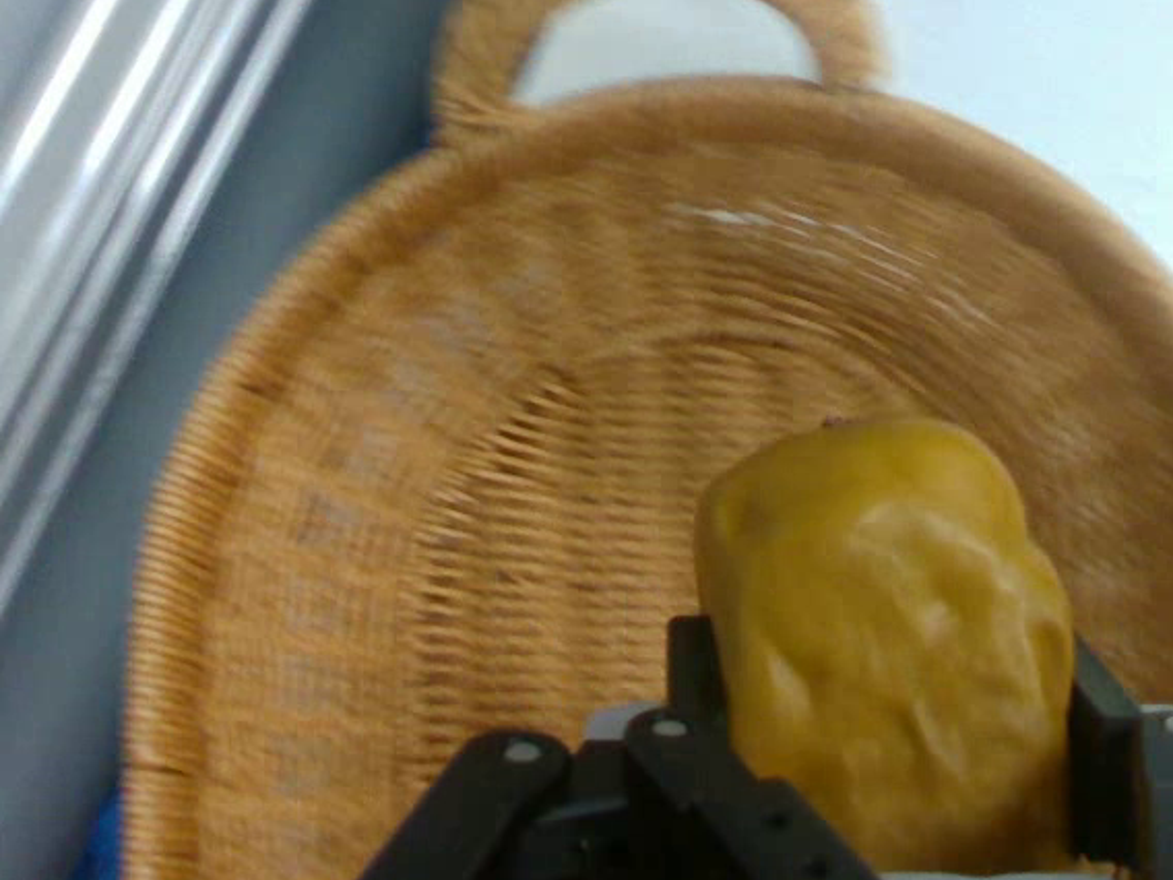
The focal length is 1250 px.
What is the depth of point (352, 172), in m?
0.667
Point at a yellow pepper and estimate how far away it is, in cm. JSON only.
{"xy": [889, 631], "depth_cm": 15.0}
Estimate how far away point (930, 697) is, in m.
0.149
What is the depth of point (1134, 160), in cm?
38.7
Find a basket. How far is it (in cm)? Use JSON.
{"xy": [416, 583], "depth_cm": 36.3}
